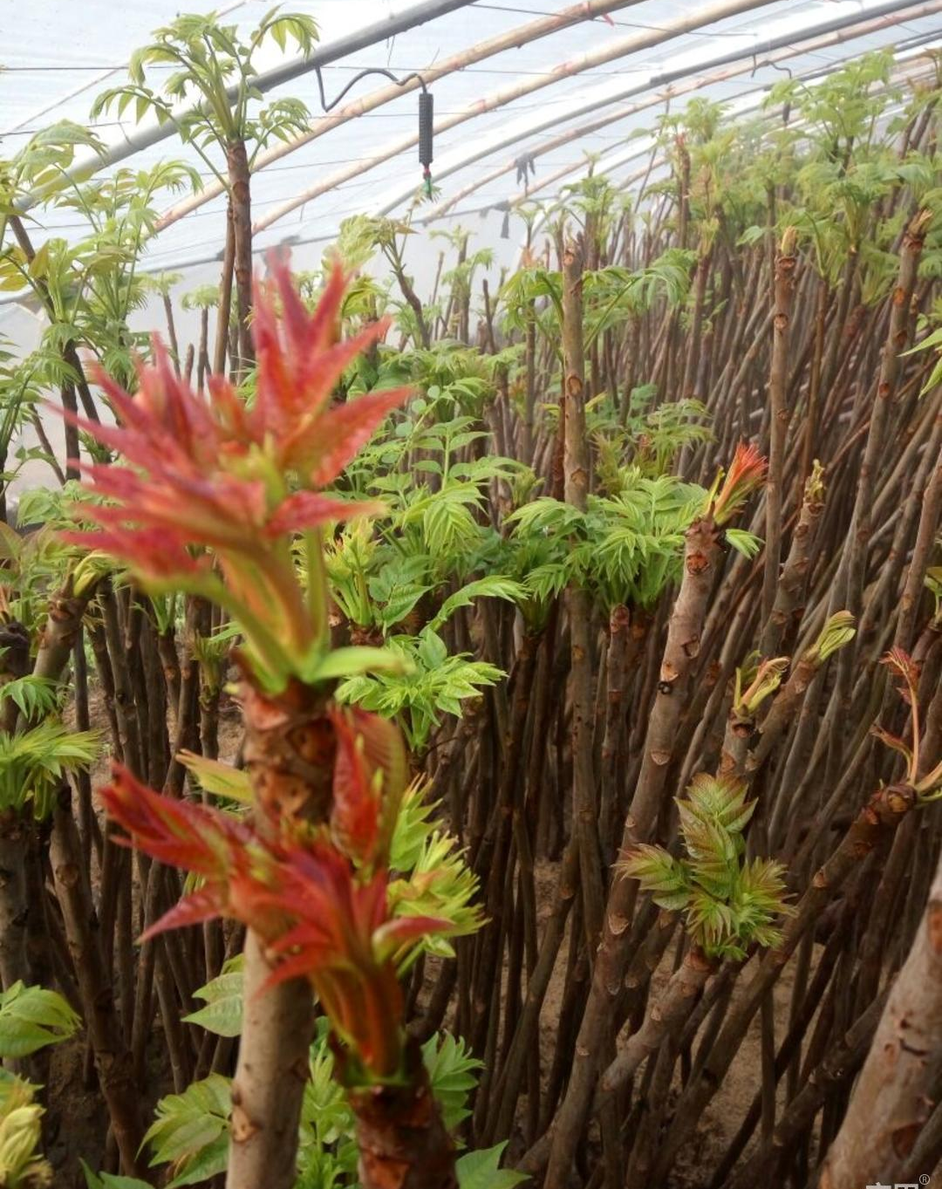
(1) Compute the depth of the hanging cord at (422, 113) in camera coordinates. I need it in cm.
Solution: 255.3 centimeters
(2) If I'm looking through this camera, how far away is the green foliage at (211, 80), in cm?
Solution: 121.6 centimeters
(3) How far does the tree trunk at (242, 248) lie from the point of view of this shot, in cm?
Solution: 121.3 centimeters
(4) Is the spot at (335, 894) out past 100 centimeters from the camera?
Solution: No
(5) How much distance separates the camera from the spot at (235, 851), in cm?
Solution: 54.9 centimeters
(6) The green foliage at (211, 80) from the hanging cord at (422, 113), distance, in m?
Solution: 1.428 meters
